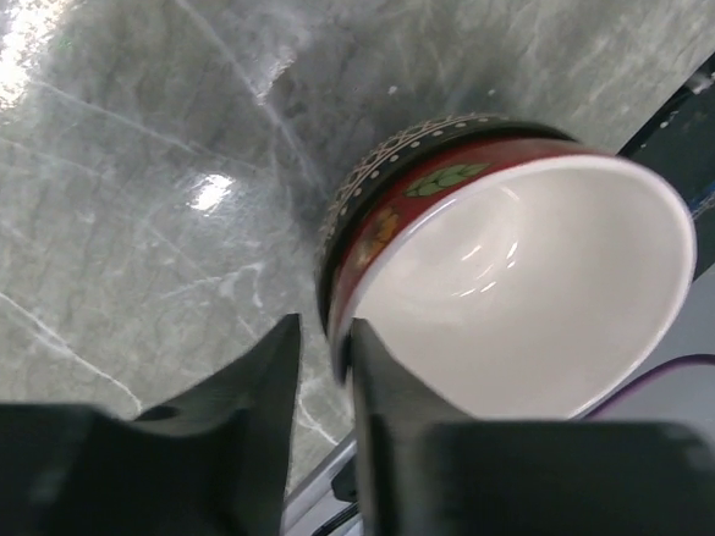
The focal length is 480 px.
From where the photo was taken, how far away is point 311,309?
235mm

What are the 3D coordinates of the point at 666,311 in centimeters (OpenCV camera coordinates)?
(10.2, 1.5, 15.9)

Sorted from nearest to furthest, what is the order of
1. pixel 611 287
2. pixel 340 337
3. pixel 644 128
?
pixel 340 337 < pixel 611 287 < pixel 644 128

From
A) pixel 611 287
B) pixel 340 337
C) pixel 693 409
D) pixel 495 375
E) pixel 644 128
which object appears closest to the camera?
pixel 340 337

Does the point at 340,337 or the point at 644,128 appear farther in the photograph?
the point at 644,128

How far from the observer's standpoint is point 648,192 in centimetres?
13.3

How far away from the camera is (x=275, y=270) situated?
0.710ft

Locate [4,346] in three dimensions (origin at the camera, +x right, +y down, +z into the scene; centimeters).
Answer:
(-15.0, 3.3, 19.6)

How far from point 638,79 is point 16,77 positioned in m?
0.248

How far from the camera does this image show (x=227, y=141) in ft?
0.587

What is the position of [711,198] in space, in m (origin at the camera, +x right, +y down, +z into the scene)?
(0.198, -0.039, 0.271)

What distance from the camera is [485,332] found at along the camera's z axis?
0.203 meters

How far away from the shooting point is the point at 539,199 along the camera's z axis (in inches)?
7.07

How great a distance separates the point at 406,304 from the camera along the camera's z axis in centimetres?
19.7

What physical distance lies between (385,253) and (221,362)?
14.7 centimetres

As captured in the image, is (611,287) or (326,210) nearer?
(611,287)

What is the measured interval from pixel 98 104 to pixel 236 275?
0.086 m

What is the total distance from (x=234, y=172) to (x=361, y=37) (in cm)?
6.9

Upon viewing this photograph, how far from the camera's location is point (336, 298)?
0.454ft

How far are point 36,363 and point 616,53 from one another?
288 millimetres

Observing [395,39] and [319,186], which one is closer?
[395,39]

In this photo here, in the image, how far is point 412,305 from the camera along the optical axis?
0.651 feet

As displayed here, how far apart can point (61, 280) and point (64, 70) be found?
82mm
